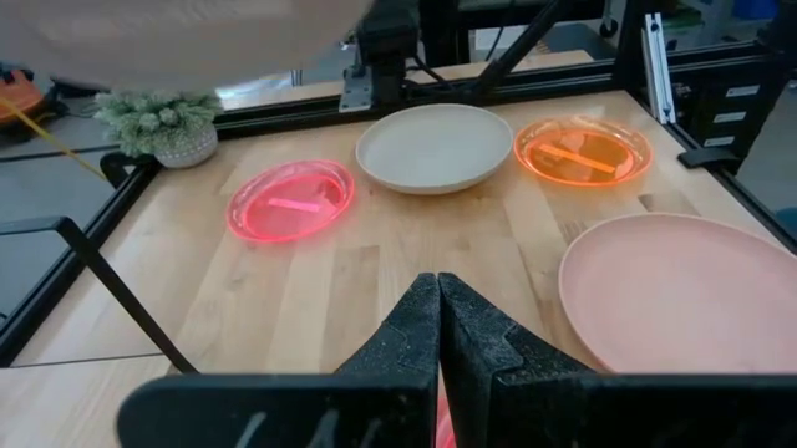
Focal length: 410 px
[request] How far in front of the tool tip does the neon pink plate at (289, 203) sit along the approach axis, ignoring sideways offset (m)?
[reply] around 0.377 m
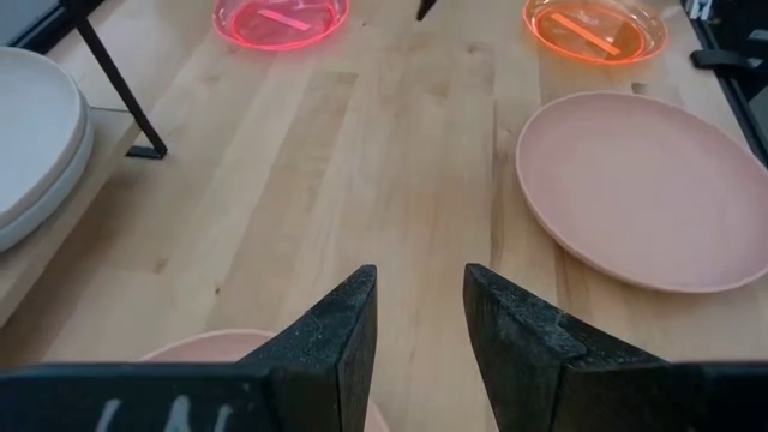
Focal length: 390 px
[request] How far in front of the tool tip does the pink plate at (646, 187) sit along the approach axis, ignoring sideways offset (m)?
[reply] around 0.209 m
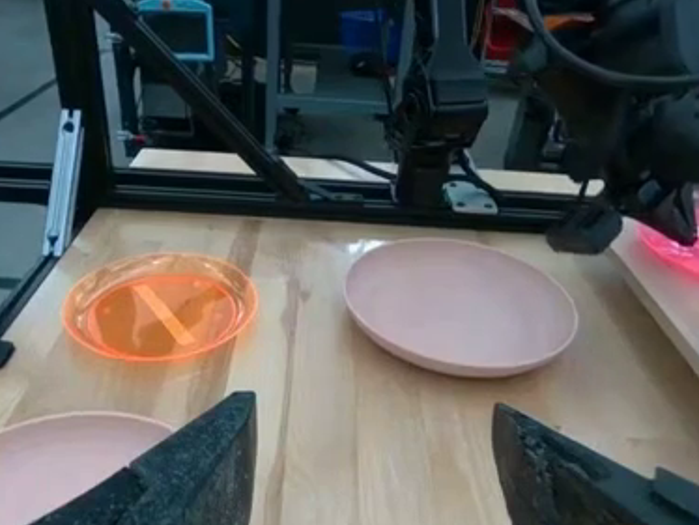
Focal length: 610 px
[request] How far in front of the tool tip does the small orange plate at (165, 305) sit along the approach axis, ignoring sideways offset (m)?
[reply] around 0.382 m
